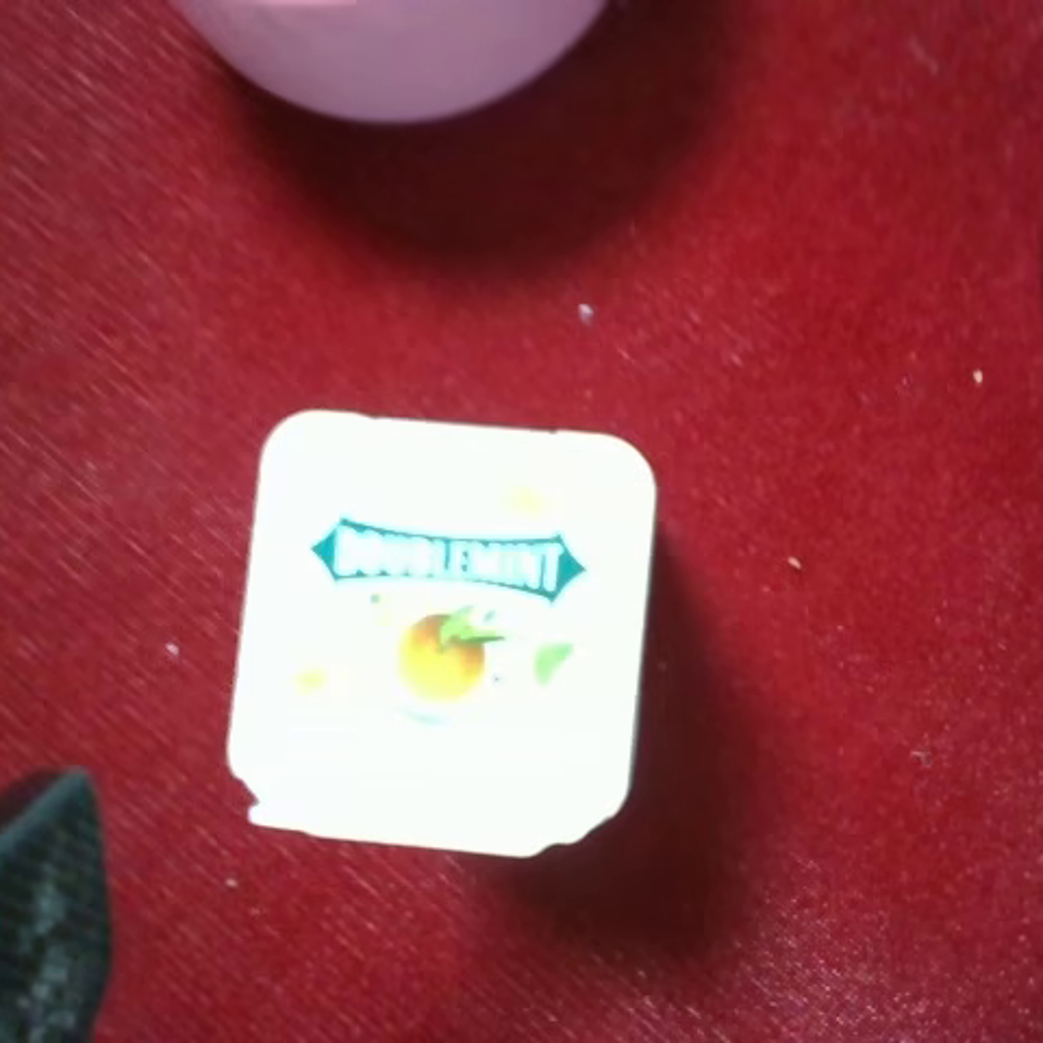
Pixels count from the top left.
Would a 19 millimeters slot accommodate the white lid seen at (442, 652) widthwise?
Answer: No
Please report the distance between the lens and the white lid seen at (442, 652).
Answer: 134 millimeters
